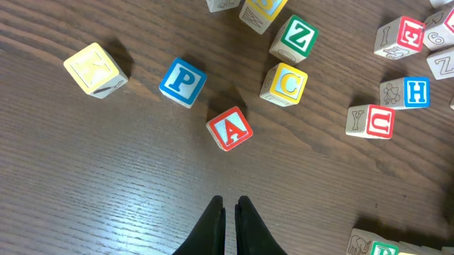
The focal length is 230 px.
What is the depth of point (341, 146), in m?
0.249
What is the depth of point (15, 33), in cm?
19.6
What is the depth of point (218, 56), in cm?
22.6
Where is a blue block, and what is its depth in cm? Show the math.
Position in the image: (416, 84)
Edge pixels: (417, 77), (417, 107)
Apparent size = 107 − 77 = 30 px
True size ≈ 3.0 cm
Distance = focal length × true size / apparent size = 230 × 3.0 / 30 = 23.0 cm
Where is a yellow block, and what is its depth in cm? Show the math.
Position in the image: (291, 78)
Edge pixels: (283, 98), (294, 68)
Apparent size = √((294 − 283)² + (98 − 68)²) = 32 px
True size ≈ 3.0 cm
Distance = focal length × true size / apparent size = 230 × 3.0 / 32 = 21.6 cm
